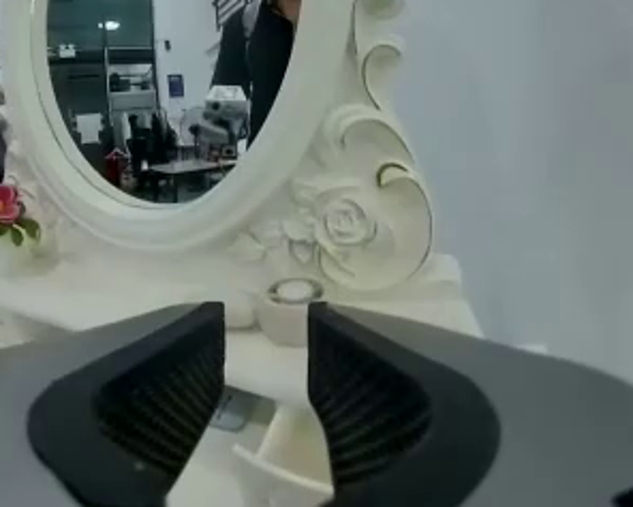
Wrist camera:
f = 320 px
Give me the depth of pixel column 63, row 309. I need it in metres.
Approx. 0.329 metres.
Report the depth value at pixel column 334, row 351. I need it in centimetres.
Approx. 10.8 centimetres.
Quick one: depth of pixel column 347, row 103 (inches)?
Approx. 10.8 inches.
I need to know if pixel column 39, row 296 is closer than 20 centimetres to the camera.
No.
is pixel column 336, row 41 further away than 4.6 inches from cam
Yes.
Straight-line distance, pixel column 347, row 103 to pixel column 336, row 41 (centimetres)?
Approx. 5.8 centimetres.
